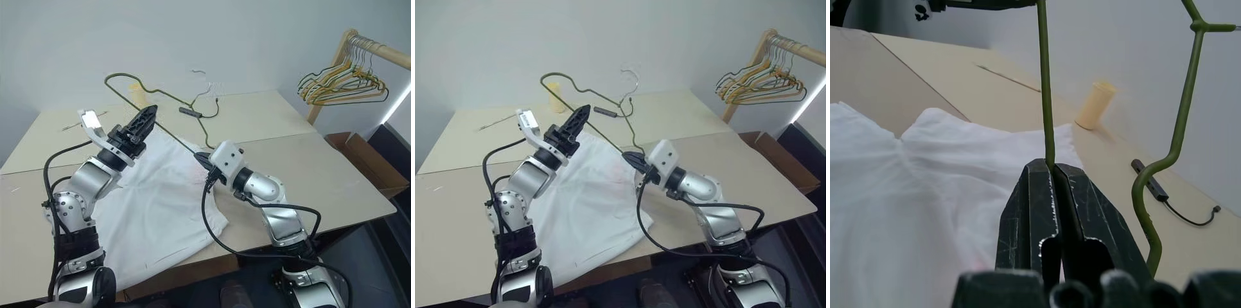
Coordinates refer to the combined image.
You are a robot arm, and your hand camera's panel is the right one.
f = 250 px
> Which has the lower depth value, the point at column 976, row 148 or the point at column 932, row 180?
point at column 932, row 180
> how far away is the point at column 919, row 73 from the camera in this shot
In inches, please. Digits only.
20.9
> Estimate depth: the point at column 1118, row 232. In inches, please. Digits only.
2.4
